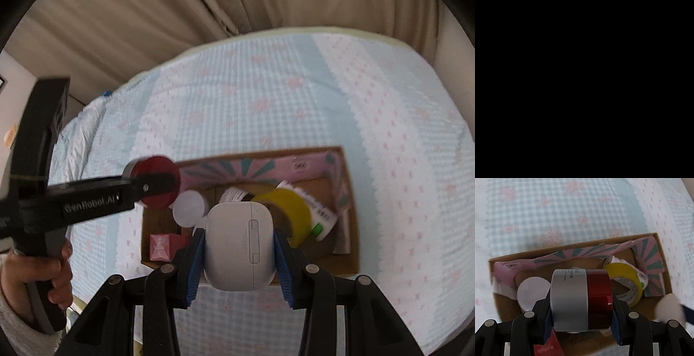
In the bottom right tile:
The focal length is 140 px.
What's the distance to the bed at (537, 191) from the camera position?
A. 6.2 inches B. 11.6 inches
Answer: B. 11.6 inches
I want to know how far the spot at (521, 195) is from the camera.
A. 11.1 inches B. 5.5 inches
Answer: A. 11.1 inches
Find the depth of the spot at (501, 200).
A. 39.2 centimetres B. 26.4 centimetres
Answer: B. 26.4 centimetres
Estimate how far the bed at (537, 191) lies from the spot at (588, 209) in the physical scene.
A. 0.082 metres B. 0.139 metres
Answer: B. 0.139 metres
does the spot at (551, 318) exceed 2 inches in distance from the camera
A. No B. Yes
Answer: B. Yes
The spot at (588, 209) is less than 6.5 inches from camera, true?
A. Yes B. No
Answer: B. No
